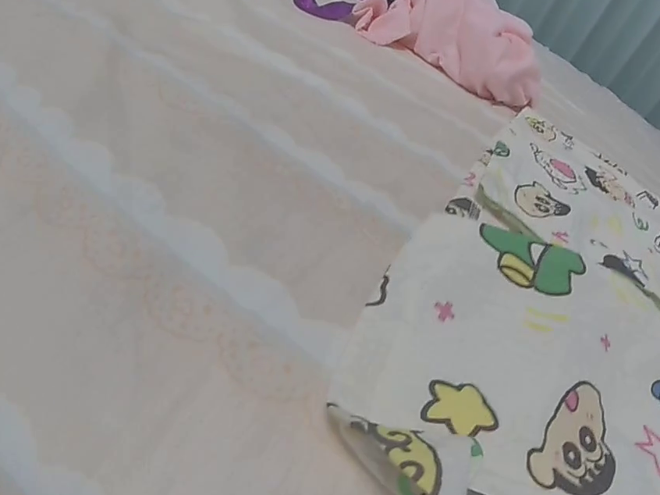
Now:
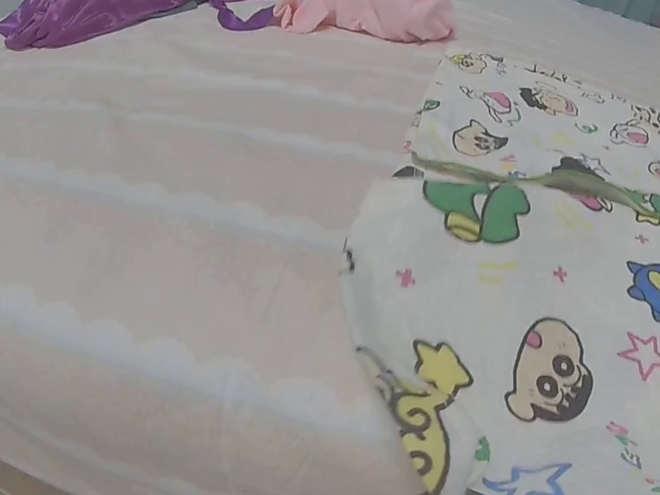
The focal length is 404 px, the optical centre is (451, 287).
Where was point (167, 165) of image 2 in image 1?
[135, 130]
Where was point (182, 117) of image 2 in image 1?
[191, 77]
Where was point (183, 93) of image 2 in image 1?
[210, 51]
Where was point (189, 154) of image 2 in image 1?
[171, 127]
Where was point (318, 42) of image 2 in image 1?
[386, 59]
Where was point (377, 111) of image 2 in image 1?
[425, 162]
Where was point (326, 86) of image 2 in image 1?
[376, 109]
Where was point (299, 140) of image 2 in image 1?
[316, 162]
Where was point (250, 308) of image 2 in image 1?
[138, 406]
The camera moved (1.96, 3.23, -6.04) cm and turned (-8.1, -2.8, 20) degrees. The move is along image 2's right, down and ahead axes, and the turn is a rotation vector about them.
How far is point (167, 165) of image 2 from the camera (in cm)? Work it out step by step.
In image 1: (135, 130)
Lens distortion: too large to triangulate
Estimated depth: about 19.1 cm
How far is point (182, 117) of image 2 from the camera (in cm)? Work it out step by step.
In image 1: (191, 77)
Lens distortion: too large to triangulate
Estimated depth: about 22.6 cm
